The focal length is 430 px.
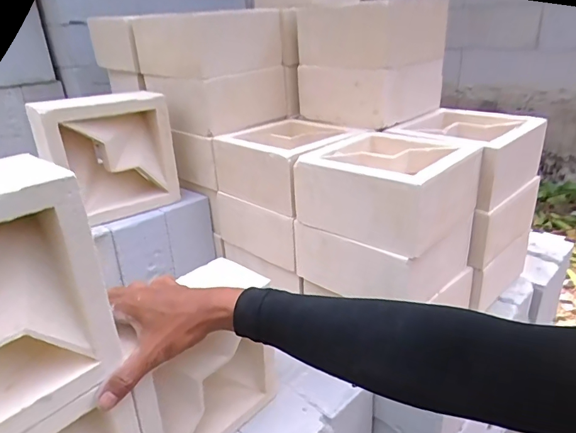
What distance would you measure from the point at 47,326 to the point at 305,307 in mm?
218

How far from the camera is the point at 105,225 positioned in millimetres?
676

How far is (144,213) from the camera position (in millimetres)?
714

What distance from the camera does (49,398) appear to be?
353 millimetres

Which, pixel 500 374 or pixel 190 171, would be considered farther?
pixel 190 171

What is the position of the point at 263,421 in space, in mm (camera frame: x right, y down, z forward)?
(-32, 275, 571)

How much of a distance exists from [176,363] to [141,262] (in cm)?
28.6

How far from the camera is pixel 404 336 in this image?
1.234 feet

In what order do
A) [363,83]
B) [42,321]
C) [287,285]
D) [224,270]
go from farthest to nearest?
[287,285] > [363,83] > [224,270] > [42,321]

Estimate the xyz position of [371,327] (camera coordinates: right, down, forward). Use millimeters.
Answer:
(76, 101, 387)

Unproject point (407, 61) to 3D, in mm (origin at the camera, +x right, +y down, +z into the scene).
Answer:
(199, -258, 711)

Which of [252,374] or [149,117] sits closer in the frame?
[252,374]

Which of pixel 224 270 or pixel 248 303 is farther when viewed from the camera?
pixel 224 270

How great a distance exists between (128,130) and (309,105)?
0.31 meters

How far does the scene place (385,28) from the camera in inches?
25.55

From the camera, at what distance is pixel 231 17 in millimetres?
688

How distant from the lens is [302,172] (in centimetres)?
58.2

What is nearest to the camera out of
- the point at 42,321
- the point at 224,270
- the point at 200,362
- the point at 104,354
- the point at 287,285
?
the point at 42,321

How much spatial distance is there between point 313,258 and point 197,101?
1.025ft

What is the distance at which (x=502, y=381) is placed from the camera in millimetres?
337

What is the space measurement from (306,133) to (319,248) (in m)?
0.23

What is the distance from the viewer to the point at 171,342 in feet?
1.32

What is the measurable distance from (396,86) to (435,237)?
1.318 feet
